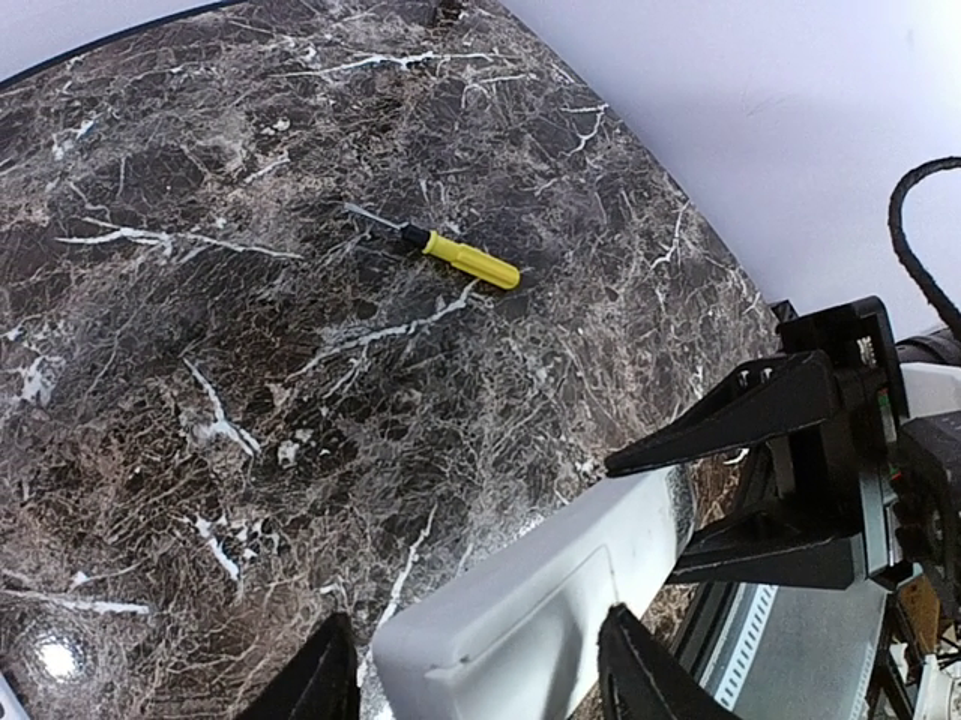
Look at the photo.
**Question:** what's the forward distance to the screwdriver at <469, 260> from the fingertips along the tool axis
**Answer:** 320 mm.

